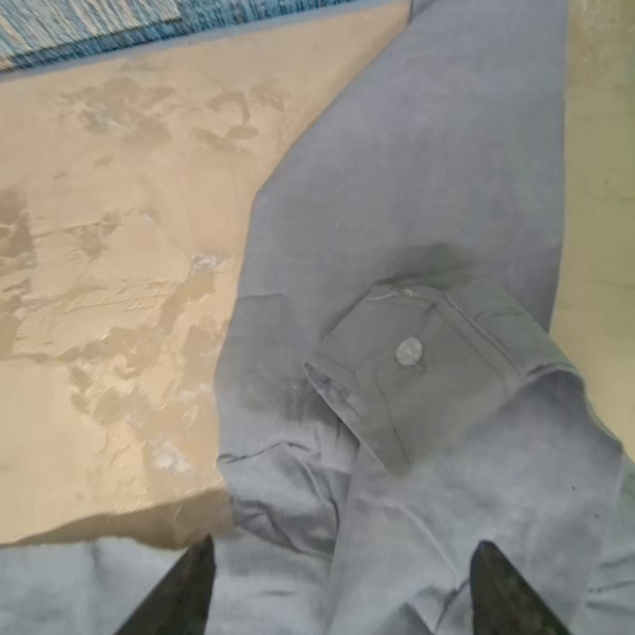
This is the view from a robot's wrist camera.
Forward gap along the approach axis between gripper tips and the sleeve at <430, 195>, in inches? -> 6.8 inches
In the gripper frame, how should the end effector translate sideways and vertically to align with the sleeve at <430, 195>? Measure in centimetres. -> right: 5.1 centimetres / up: 5.0 centimetres
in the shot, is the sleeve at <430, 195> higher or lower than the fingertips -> higher
